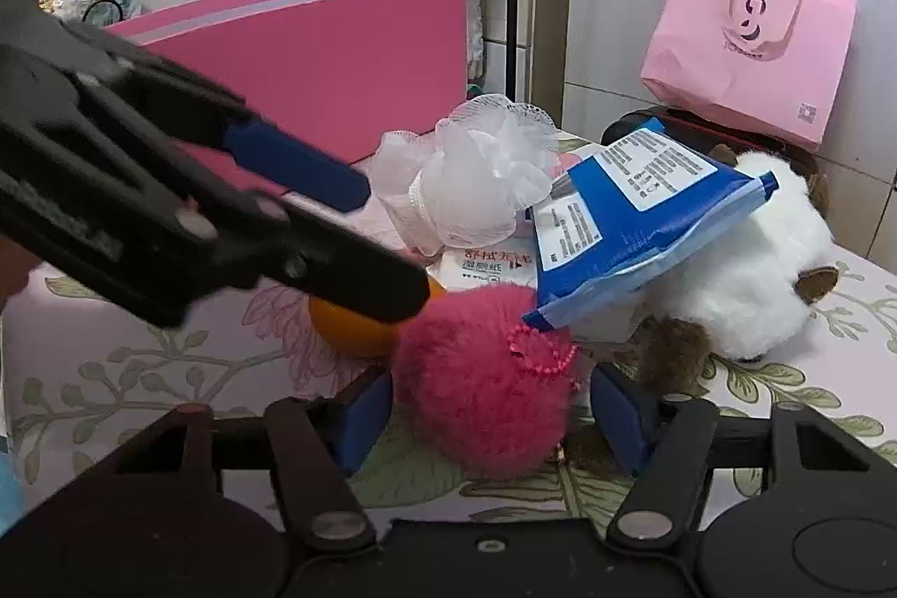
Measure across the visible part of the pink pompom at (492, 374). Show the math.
Actual size ≈ 4.8 cm
Edge pixels: (421, 433), (547, 331)
Size in pixels = √((547 - 421)² + (433 - 331)²) = 162 px
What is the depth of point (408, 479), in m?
0.148
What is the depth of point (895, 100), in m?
0.640
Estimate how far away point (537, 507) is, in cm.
14.0
